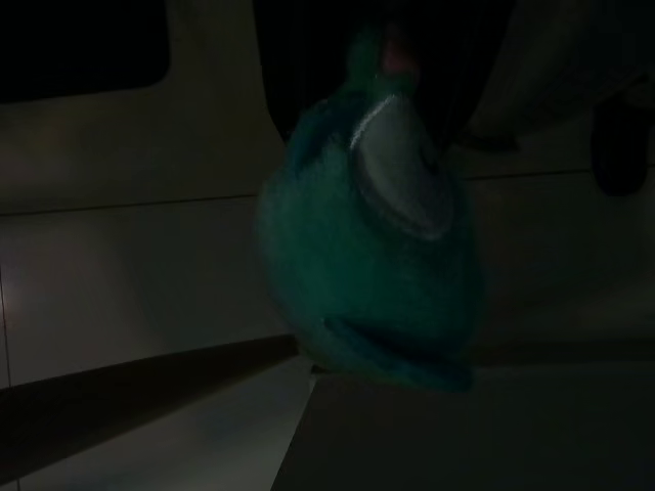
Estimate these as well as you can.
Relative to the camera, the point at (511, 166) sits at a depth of 617 mm.
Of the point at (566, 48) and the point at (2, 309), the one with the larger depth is the point at (2, 309).
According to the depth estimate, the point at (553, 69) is 183 mm from the camera.
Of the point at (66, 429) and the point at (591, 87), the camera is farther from the point at (591, 87).
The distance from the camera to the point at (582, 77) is 186 mm.
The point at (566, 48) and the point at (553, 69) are 13 mm apart.
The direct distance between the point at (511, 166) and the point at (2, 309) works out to 924 mm.
